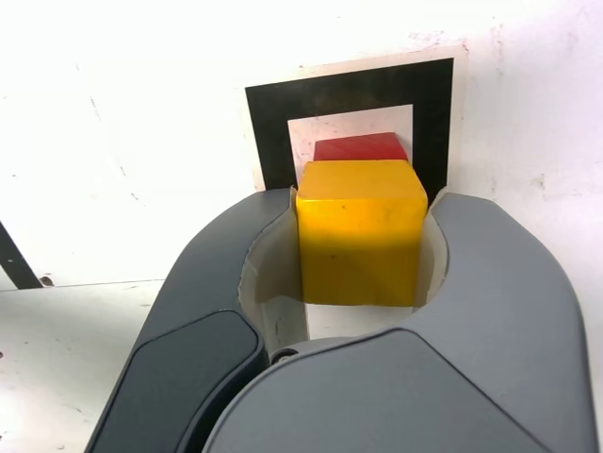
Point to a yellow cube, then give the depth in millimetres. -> (359,232), 110 mm
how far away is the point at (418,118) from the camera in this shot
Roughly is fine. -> The point at (418,118) sits about 179 mm away.
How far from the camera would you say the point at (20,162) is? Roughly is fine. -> I'd say 205 mm.
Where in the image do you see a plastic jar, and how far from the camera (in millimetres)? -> I can't see the plastic jar here.
